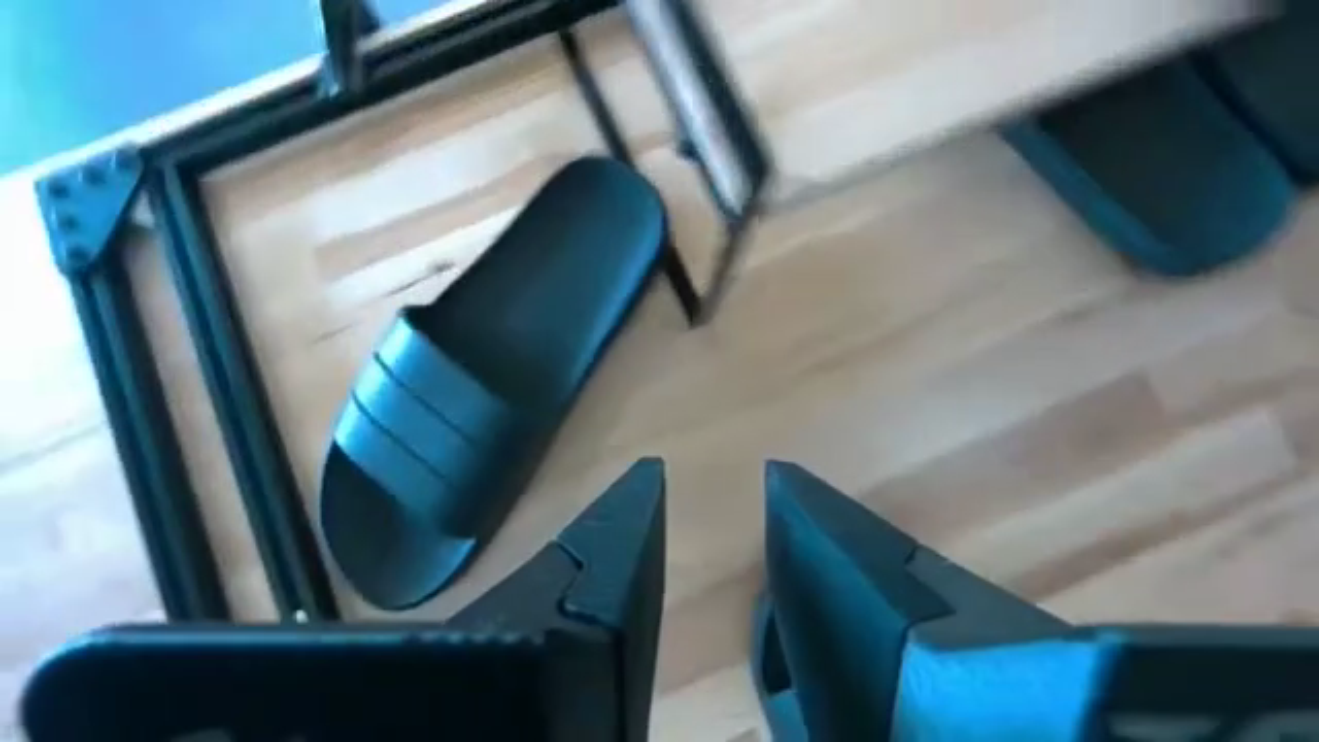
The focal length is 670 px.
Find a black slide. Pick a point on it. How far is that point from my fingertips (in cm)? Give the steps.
Where the fingertips would meet: at (726, 494), depth ≈ 11.0 cm
Black slide: at (456, 456), depth ≈ 31.1 cm
Forward = object depth − fingertip depth = 31.1 − 11.0 = 20.1 cm
Right of the fingertips ≈ -10.7 cm
Down from the fingertips ≈ 1.8 cm
Total distance = √(forward² + right² + down²) = √(20.1² + (-10.7)² + 1.8²) = 22.8 cm
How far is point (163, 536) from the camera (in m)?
0.352
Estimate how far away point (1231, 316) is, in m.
0.367
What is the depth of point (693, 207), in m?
0.384
